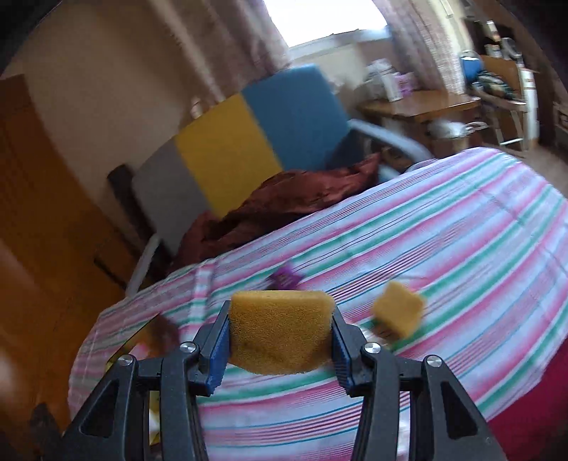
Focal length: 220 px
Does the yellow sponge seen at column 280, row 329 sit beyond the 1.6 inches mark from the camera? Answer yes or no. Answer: yes
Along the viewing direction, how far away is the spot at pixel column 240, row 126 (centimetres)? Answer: 84.2 centimetres
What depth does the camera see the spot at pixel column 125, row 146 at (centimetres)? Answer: 100.0 centimetres
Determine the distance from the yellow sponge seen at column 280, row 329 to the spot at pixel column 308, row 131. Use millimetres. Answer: 937 millimetres
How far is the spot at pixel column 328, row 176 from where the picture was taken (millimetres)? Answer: 639 millimetres
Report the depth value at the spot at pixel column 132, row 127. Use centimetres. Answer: 94.2 centimetres
